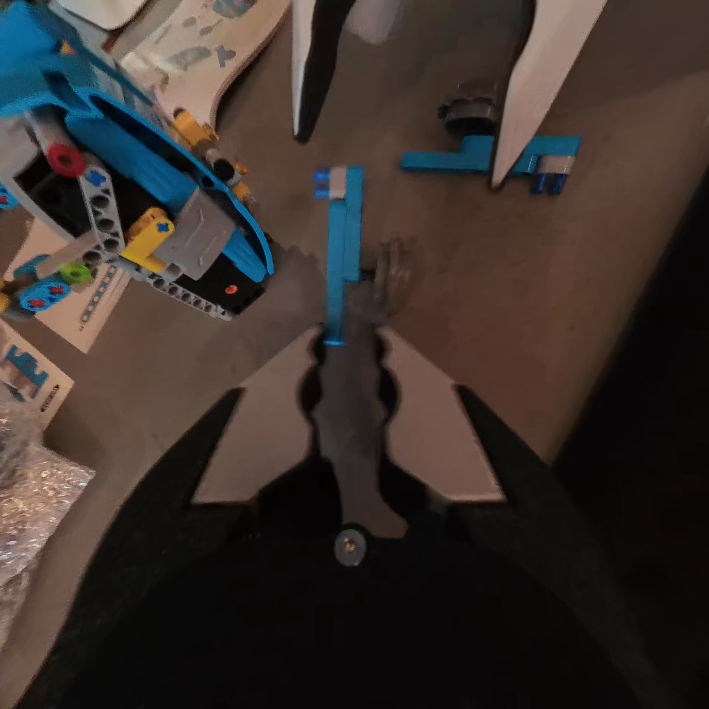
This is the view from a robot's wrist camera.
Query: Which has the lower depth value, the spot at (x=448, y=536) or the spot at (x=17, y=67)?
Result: spot at (x=448, y=536)
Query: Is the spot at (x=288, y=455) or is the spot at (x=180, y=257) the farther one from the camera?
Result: spot at (x=180, y=257)
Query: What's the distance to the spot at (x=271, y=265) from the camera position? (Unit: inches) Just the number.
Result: 7
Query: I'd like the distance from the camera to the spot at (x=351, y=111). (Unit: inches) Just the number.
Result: 8
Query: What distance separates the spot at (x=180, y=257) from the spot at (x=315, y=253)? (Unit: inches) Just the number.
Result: 3
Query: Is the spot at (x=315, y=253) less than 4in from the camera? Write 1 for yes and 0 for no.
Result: 0
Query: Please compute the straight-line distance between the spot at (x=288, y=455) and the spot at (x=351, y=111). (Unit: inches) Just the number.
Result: 9
